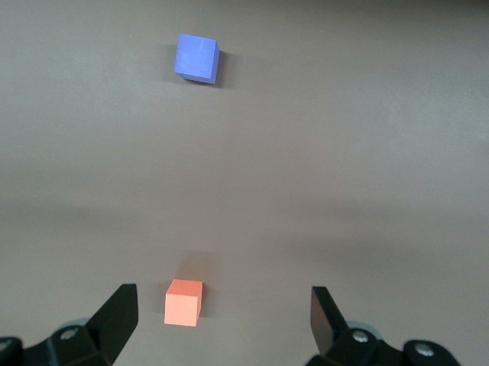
Estimate the sideways and vertical offset of the blue block at [197, 52] from the gripper's line of sight. Answer in centimeters. Round it.
Answer: left by 6 cm and up by 23 cm
Is the orange block at [184, 293] leftward or rightward of the gripper?
Answer: left
vertical gripper-frame offset to the orange block at [184, 293], in centimeters? Round it.
Answer: down by 19 cm
Would a 20 cm advance of the TCP along its approach vector fall short of the orange block at [184, 293]? True or false?
Answer: true
remaining gripper advance to the blue block at [197, 52], in centimeters? Round it.
Answer: 33 cm
